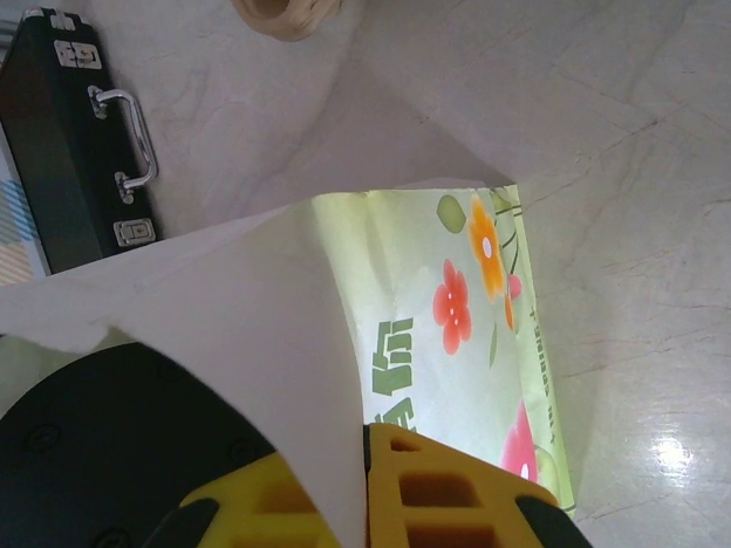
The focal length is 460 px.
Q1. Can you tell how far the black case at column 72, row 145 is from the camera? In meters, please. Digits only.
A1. 0.470

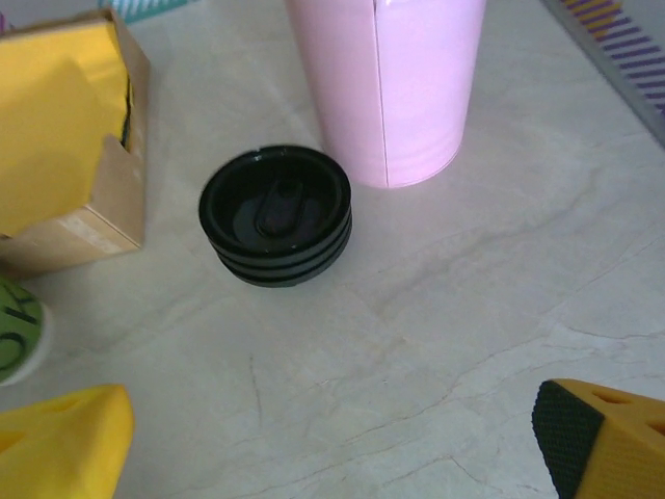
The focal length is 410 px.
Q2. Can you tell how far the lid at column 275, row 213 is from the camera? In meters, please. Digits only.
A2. 0.254

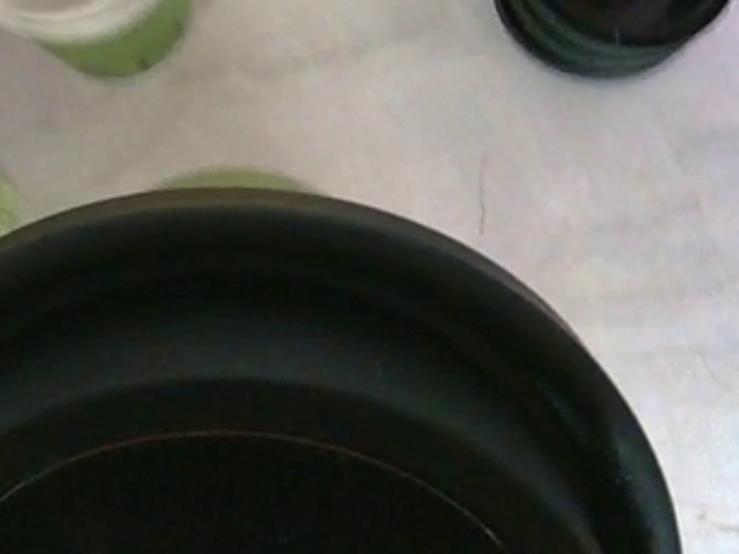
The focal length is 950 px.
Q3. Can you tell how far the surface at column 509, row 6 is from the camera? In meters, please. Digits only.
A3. 0.410

